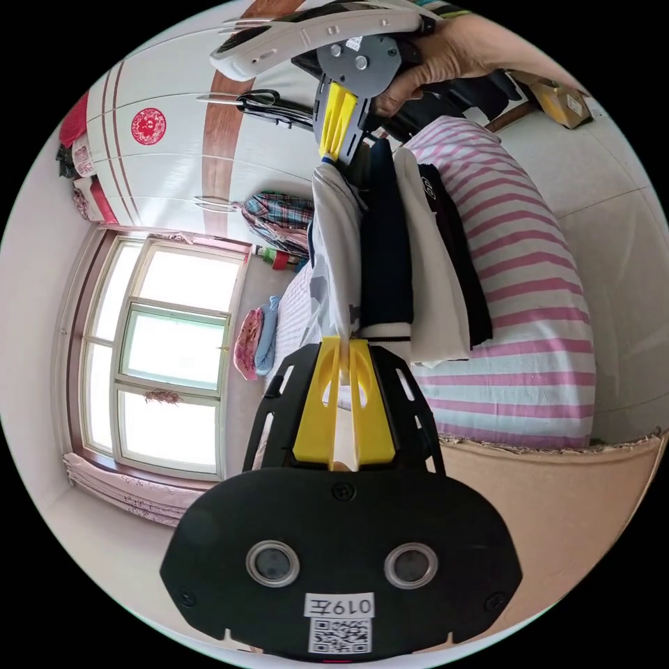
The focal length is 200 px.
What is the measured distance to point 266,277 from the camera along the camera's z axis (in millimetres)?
2300

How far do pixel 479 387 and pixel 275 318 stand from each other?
1.666 meters

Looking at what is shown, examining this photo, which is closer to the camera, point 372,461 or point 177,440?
point 372,461

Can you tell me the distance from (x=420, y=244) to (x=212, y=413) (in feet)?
8.545

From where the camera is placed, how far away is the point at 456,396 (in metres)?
0.261

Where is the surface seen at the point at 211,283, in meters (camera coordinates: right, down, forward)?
(-1.637, -0.714, 2.178)

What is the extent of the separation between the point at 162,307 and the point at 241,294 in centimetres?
105.8

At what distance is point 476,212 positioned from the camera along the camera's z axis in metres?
0.243

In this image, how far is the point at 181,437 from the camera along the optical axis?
1757mm

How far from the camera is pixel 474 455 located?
20.1 cm

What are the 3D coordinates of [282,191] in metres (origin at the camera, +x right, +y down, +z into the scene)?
(-0.432, -1.151, 1.246)

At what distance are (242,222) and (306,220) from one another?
719 mm

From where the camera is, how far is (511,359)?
19.5 cm

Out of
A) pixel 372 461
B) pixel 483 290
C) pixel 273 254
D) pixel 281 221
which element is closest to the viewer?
pixel 372 461

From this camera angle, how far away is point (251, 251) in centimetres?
215.4

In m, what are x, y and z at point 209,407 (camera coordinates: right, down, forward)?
(-1.542, 0.820, 1.976)

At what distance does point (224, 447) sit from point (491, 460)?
235.6 centimetres

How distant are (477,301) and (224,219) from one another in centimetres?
214.7

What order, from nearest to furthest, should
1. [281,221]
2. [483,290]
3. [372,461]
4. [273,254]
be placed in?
[372,461], [483,290], [281,221], [273,254]

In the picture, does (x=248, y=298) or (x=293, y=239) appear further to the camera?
(x=248, y=298)

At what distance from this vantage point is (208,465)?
1.841 metres

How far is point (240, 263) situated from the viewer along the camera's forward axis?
2.383 metres

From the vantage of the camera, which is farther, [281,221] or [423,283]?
[281,221]
